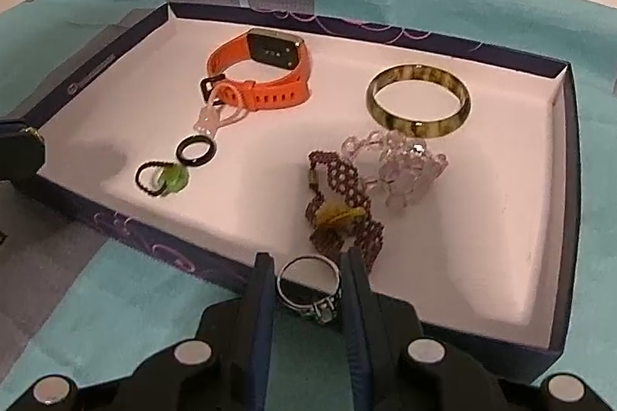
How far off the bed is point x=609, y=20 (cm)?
about 3.4 centimeters
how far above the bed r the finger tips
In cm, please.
about 5.4 centimeters
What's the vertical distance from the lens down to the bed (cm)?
about 17.0 centimeters
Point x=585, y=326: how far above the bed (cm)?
about 0.0 centimeters
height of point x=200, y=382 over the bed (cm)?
about 9.5 centimeters
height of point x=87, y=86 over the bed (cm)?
about 1.7 centimeters
